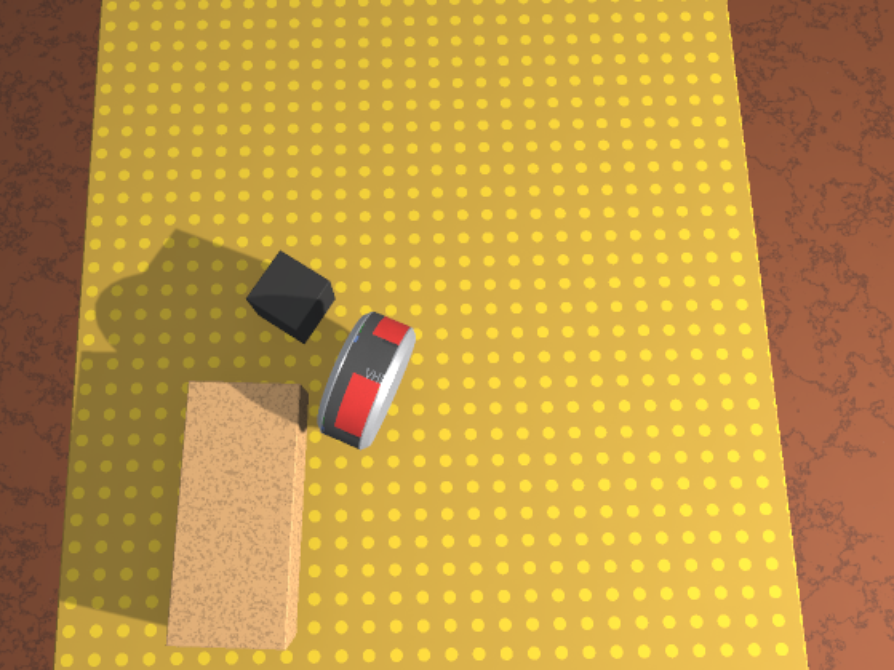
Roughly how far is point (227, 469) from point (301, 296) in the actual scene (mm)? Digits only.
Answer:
122
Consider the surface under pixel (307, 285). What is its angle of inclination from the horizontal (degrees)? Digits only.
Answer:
0
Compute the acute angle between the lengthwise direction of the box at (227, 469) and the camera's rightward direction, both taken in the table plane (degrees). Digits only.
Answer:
89
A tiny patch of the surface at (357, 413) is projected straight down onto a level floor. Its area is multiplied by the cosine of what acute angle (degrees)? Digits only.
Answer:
37
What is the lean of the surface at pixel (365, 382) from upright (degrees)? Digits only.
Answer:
79
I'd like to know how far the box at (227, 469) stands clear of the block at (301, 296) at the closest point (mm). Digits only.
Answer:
36
